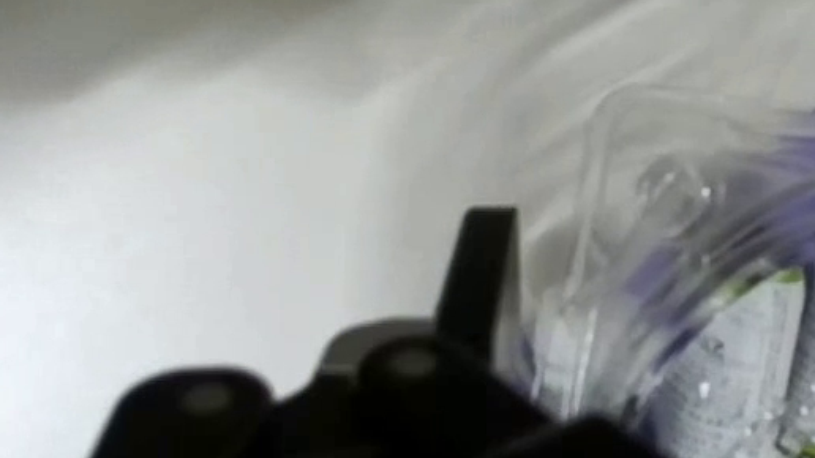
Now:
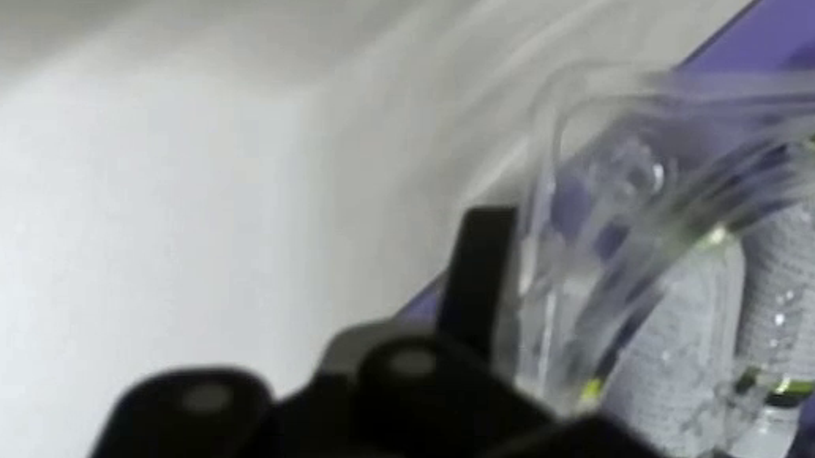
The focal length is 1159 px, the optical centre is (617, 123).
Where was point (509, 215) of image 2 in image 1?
on the gripper
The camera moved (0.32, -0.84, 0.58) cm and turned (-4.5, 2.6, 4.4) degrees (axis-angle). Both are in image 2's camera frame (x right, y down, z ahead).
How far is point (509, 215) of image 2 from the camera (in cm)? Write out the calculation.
Same point in image 1: it moves with the camera, so can't triangulate
Depth ≈ 15.1 cm
